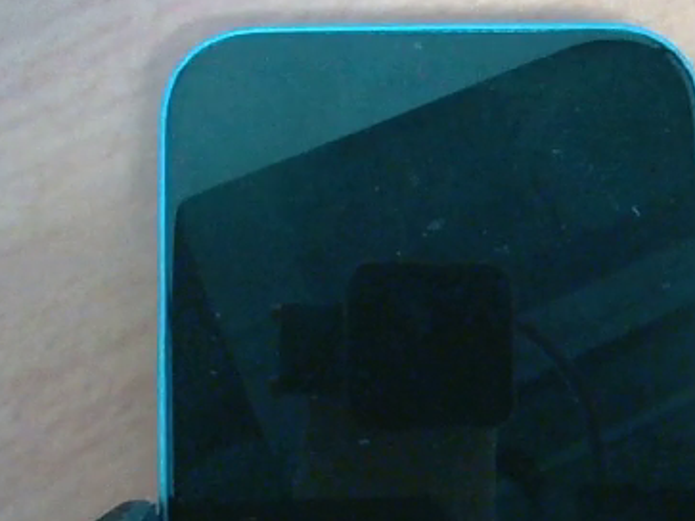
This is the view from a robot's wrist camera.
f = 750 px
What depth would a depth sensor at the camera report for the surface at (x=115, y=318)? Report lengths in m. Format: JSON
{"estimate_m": 0.105}

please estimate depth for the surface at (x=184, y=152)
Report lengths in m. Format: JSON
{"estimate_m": 0.102}

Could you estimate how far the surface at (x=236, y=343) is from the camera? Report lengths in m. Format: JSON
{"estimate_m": 0.099}

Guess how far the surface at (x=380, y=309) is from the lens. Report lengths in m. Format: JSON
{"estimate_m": 0.098}

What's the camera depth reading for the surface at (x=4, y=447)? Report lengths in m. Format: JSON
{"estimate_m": 0.105}

